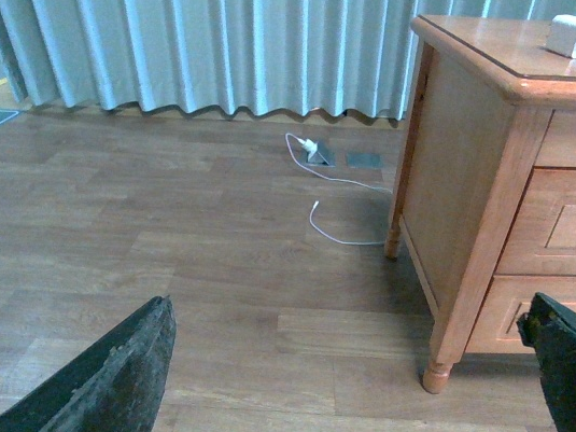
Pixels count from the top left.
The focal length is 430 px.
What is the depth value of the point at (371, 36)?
Looks like 1631 mm.
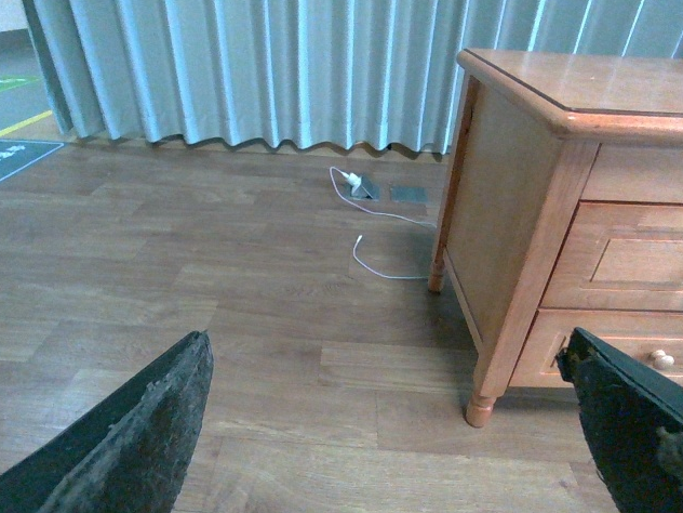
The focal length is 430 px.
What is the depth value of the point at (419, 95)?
Looks like 1674 mm.
